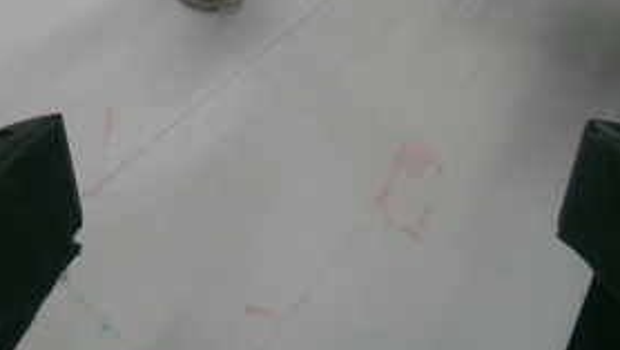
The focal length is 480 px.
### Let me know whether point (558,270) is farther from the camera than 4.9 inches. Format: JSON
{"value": true}

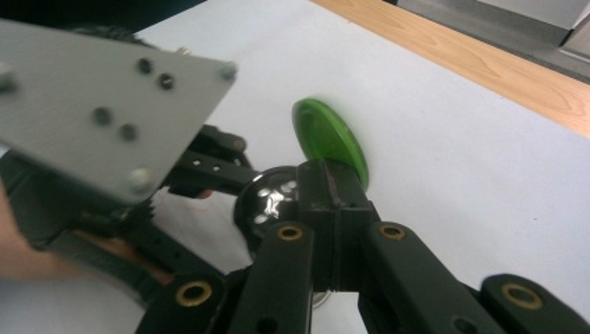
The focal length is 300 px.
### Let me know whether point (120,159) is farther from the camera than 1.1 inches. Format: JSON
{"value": true}

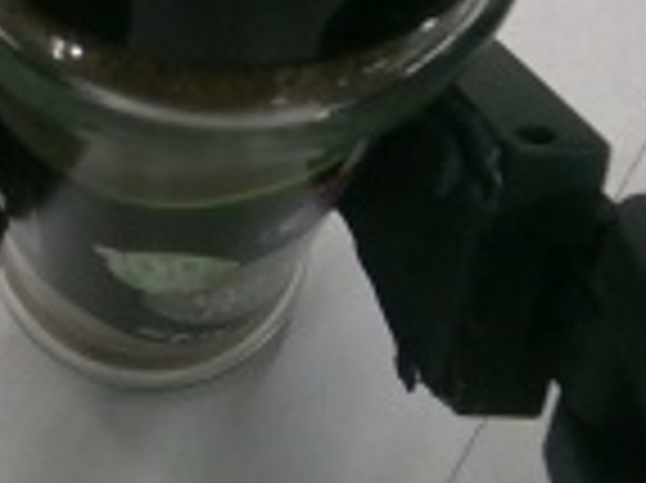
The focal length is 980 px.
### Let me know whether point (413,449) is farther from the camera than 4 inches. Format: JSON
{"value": true}

